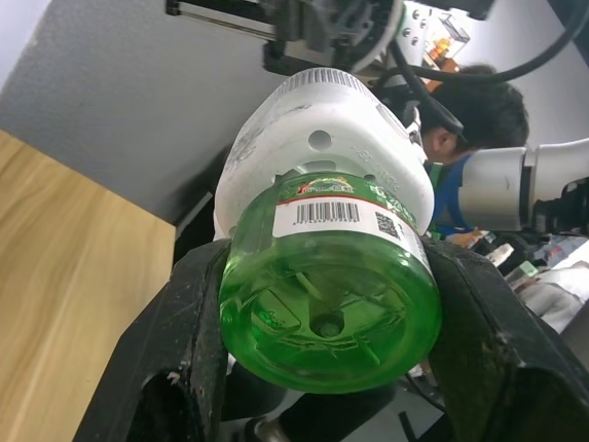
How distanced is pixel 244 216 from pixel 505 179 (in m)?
0.27

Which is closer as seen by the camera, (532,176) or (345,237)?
(345,237)

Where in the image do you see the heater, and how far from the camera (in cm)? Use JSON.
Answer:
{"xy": [320, 139], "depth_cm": 10.2}

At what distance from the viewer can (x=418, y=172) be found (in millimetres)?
109

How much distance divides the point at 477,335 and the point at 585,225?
25.9 centimetres

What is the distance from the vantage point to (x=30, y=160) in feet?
1.53

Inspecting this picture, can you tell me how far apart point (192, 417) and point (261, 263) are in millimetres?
27

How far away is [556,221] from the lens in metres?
0.28

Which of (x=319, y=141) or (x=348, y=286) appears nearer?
(x=348, y=286)

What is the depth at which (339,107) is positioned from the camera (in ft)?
0.34

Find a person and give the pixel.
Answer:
[469, 117]

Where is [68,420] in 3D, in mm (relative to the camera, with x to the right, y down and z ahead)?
(-159, 141, 281)

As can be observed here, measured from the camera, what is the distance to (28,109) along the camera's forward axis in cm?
68.5

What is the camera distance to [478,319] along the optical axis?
0.213 ft

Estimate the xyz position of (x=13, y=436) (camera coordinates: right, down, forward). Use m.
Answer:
(-0.178, 0.136, 0.253)

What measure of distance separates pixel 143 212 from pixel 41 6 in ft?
1.18

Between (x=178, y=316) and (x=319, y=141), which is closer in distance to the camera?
(x=178, y=316)

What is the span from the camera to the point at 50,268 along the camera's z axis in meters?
0.37

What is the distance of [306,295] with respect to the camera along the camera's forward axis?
0.08m
